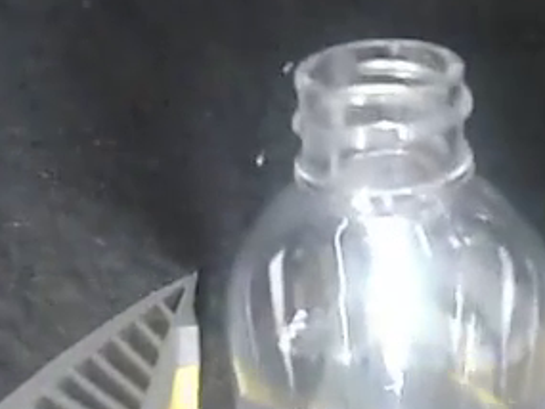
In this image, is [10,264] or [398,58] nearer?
[398,58]

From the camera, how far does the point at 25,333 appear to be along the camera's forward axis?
5.38 inches

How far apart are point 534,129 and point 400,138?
2.8 centimetres

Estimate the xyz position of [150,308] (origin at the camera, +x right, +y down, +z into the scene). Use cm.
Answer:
(-1.6, 1.4, 11.7)

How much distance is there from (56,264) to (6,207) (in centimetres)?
1.1

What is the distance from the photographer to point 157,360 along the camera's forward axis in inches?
4.32

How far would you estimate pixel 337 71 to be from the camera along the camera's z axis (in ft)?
0.349

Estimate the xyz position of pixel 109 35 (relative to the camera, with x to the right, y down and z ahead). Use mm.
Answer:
(-21, -22, 114)

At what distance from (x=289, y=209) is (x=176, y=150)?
2.1 cm

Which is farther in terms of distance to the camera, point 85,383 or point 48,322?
point 48,322

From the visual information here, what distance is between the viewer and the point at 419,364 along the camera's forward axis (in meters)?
0.104

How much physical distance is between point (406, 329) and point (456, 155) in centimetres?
2.2

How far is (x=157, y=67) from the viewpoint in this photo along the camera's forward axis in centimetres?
11.6

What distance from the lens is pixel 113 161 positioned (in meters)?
0.123

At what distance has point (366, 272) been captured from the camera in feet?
0.343

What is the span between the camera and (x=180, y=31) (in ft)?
0.374

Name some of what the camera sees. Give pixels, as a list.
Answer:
- clear bottle [392, 362]
